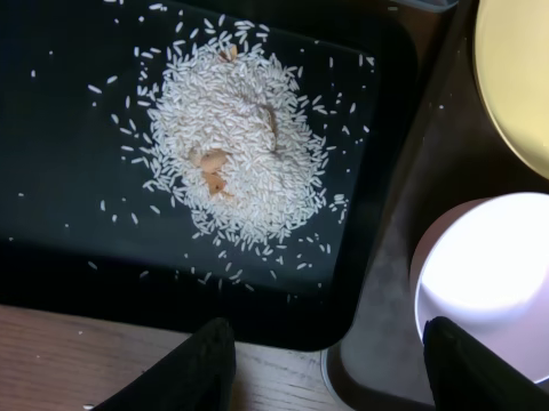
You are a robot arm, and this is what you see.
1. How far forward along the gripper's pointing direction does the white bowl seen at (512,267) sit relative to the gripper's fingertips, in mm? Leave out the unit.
140
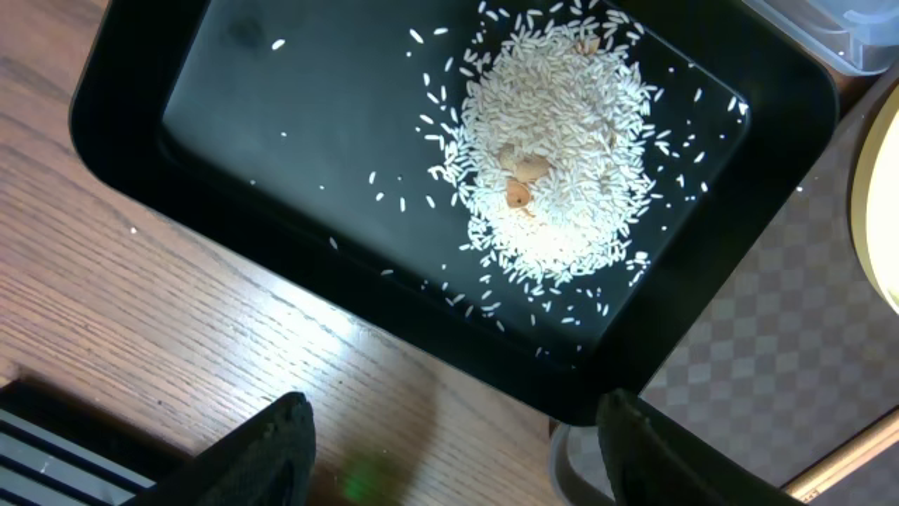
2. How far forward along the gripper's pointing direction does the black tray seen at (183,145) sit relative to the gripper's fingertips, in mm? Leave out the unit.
146
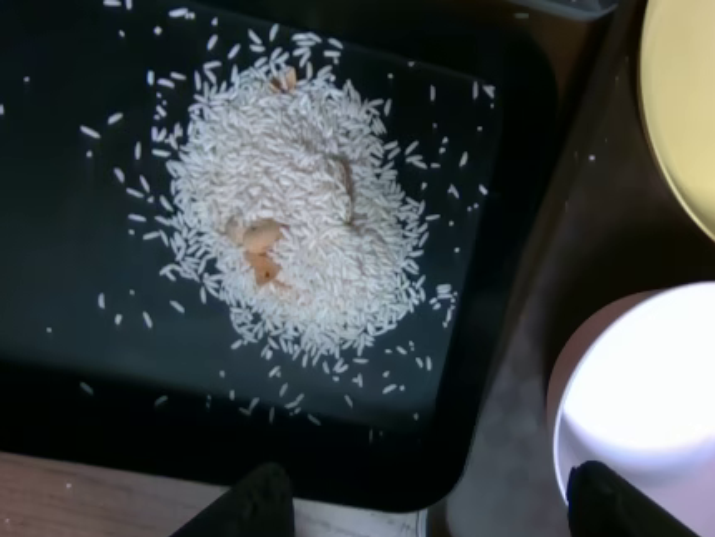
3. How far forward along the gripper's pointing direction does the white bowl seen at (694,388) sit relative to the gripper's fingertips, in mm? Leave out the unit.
141
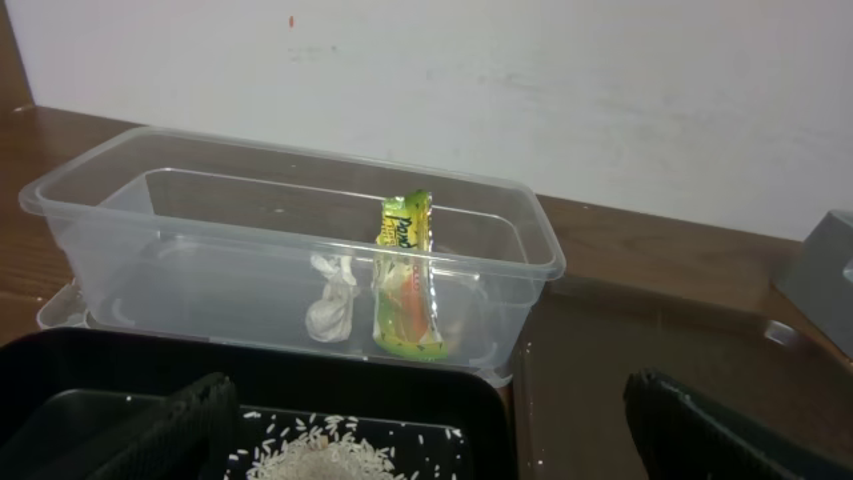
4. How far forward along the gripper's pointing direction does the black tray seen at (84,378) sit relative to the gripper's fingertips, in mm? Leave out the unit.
119
